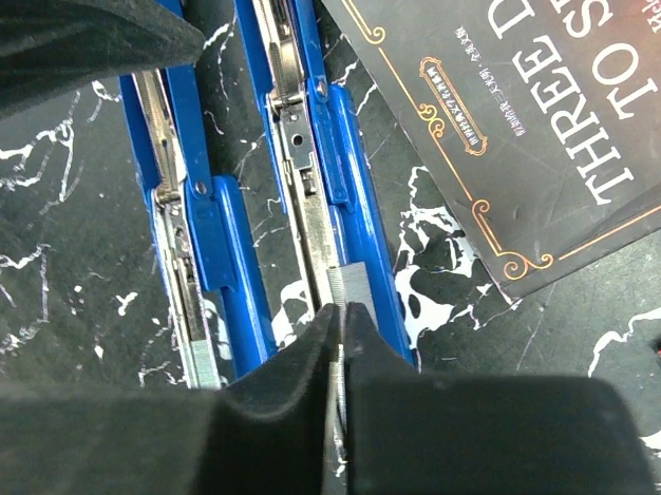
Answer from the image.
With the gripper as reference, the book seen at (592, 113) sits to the right.
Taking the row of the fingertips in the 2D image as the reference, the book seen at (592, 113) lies above it.
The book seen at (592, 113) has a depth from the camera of 15.0 cm.
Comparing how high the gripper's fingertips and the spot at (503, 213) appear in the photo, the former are lower.
